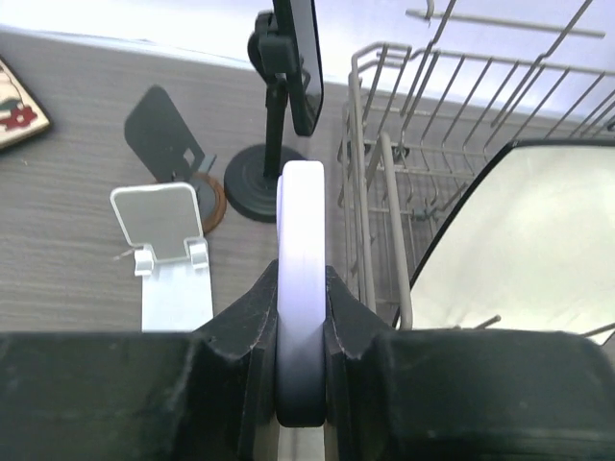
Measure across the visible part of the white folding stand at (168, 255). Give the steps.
True size ~ 6.6 cm
Edges: (136, 263), (207, 247)
Size in the image = sqrt((207 - 136)**2 + (263 - 247)**2) = 73 px
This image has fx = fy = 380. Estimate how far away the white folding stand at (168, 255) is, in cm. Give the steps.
Distance = focal length * true size / size in the image = 380 * 6.6 / 73 = 34.4 cm
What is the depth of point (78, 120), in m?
0.473
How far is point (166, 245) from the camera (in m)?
0.344
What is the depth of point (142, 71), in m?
0.534
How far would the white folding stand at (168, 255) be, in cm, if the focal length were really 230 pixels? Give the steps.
Distance = focal length * true size / size in the image = 230 * 6.6 / 73 = 20.8 cm
